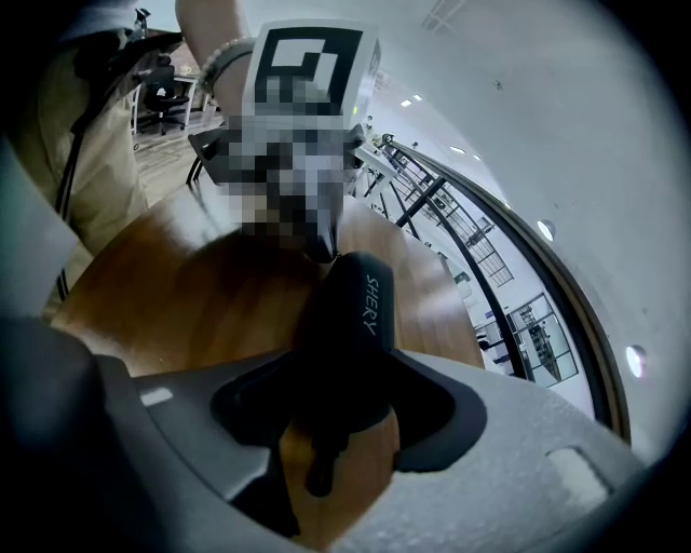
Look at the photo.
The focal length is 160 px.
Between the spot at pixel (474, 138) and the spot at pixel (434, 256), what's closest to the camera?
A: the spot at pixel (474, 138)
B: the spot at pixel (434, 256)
B
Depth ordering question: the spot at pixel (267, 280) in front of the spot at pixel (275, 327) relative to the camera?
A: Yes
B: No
B
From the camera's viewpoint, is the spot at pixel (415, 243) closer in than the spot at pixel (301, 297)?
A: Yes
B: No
B
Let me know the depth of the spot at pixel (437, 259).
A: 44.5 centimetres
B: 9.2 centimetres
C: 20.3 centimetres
A
